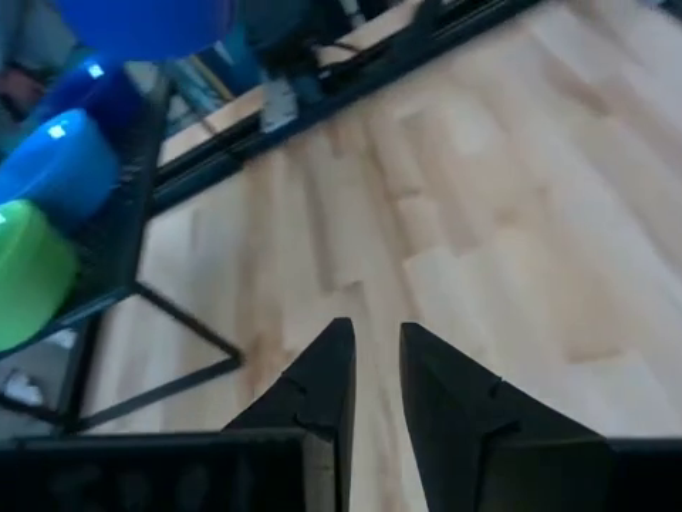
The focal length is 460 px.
Tell me if the spot at pixel (627, 212) is nearer to the camera than 30 centimetres. Write 1 for yes and 0 for no. 0
Which one is farther, camera-wise: the spot at pixel (337, 349) or the spot at pixel (363, 346)? spot at pixel (363, 346)
between the spot at pixel (385, 455) and the spot at pixel (547, 204) which is further from camera spot at pixel (547, 204)
Would you say the spot at pixel (483, 288) or the spot at pixel (388, 117) is farther from the camera? spot at pixel (388, 117)
what is distance between the spot at pixel (547, 204) and the spot at pixel (483, 288)
(Unit: centimetres) 9
Estimate, in the real 3D scene, the distance from the spot at pixel (337, 349) to the spot at pixel (627, 212). (Unit: centimetres) 35
how far the spot at pixel (388, 117) from the spot at pixel (385, 455)
(Unit: centimetres) 38
